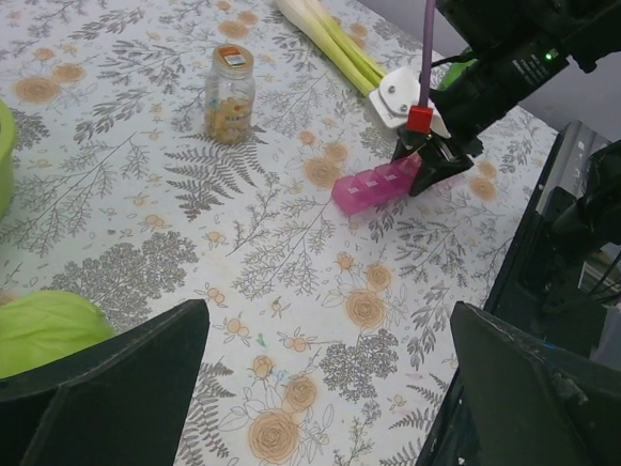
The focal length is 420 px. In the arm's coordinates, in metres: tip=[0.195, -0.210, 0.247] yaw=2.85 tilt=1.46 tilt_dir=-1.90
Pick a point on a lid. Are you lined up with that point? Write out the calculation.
Lid: pixel (231, 58)
Going straight down, the gripper lands at: (251, 431)
Error right in the image ≈ -0.068 m
Error up in the image ≈ 0.315 m
Image right, in the arm's axes = (cos(yaw), sin(yaw)) = (cos(2.85), sin(2.85)) = (-0.958, 0.287)
Image up, in the arm's axes = (-sin(yaw), cos(yaw)) = (-0.287, -0.958)
Move = error right * image right + error up * image up = -0.068 * (-0.958, 0.287) + 0.315 * (-0.287, -0.958) = (-0.025, -0.321) m
Target = tip + move = (0.195, -0.210) + (-0.025, -0.321) = (0.170, -0.531) m
Length of the move = sqrt((-0.025)^2 + (-0.321)^2) = 0.322 m
Lined up (within 0.02 m)? 0.322 >= 0.02, so no
